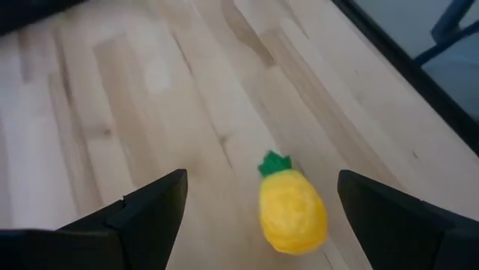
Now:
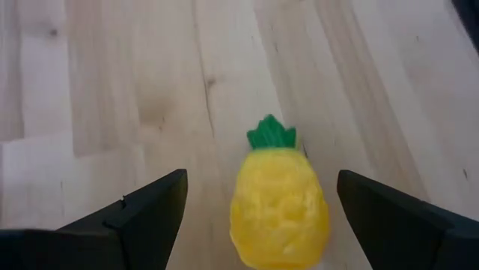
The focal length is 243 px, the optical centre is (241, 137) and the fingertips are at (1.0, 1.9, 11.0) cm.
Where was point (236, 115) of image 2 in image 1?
[246, 157]
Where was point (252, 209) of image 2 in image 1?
[273, 214]
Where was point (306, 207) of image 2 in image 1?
[306, 202]
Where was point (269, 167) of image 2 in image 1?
[278, 185]
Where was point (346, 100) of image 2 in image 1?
[320, 127]
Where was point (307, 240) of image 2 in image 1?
[311, 223]
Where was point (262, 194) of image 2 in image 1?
[277, 203]
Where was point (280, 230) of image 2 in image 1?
[294, 220]
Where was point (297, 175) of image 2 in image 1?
[297, 184]
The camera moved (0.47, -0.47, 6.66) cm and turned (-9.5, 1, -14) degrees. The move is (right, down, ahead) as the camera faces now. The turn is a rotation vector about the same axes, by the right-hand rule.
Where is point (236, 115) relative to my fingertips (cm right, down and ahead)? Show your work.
Same point in image 1: (246, 157)
Lens distortion: small
Corrected for the turn = (246, 157) rotated by (9.5, -1, 14) degrees = (242, 117)
Disparity in x = 242 - 236 = 6 px, too small to triangulate
Estimated depth ~ 16.2 cm
Right of the camera = (x - centre x) * depth / focal length = (236 - 241) * 16.2 / 243 = -0.3 cm
Down from the camera = (y - centre y) * depth / focal length = (115 - 137) * 16.2 / 243 = -1.5 cm
Offset = (right, down, depth) - fingertips = (-0.3, -1.5, 16.2) - (1.0, 1.9, 11.0) = (-1.3, -3.4, 5.2) cm
Would closing now pinch that exact spot? no
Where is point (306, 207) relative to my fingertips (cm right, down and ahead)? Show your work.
Same point in image 1: (306, 202)
Lens distortion: small
Corrected for the turn = (306, 202) rotated by (9.5, -1, 14) degrees = (287, 173)
Disparity in y = 173 - 207 = -34 px
Pixels from centre = 173 - 137 = 36 px
Depth = (focal length * move down - pixels from centre * move ahead) / disparity = (243 * (-0.47) - 36 * 6.66) / (-34) = (-114.21 - 239.76) / (-34) = -353.97 / (-34) = 10.4 cm
Right of the camera = (x - centre x) * depth / focal length = (306 - 241) * 10.4 / 243 = 2.8 cm
Down from the camera = (y - centre y) * depth / focal length = (207 - 137) * 10.4 / 243 = 3.0 cm
Offset = (right, down, depth) - fingertips = (2.8, 3.0, 10.4) - (1.0, 1.9, 11.0) = (1.8, 1.1, -0.6) cm
Would closing now pinch that exact spot? yes
